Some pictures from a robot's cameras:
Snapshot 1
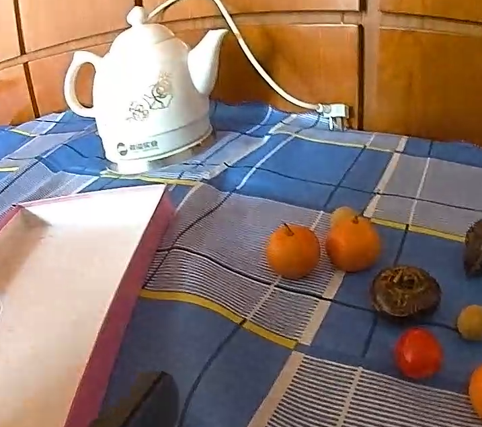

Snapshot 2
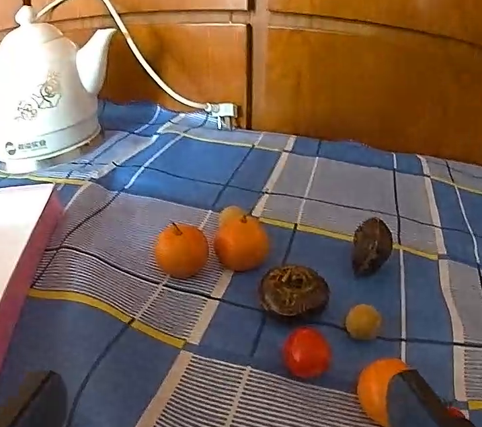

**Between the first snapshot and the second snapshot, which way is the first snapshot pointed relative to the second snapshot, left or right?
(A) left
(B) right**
(A)

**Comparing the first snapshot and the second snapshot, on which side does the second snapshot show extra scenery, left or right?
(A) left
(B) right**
(B)

